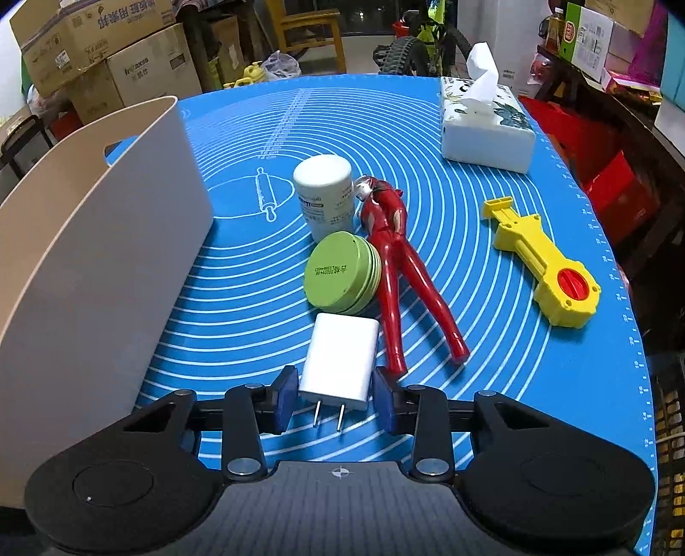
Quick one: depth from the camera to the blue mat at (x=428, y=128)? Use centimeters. 31.6 centimeters.
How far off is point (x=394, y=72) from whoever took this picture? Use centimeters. 46.6 centimeters.
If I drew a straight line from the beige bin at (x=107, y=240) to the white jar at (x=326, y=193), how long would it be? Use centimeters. 12.8 centimeters.
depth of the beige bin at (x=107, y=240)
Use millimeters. 130 millimeters.
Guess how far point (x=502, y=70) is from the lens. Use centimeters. 92.7 centimeters.
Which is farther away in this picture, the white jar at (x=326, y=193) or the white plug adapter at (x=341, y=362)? The white jar.
